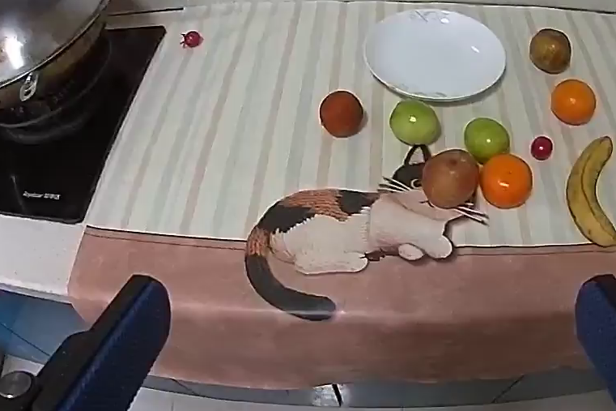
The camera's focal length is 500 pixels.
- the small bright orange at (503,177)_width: 6 cm.
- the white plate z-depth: 75 cm.
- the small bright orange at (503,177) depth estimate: 56 cm.
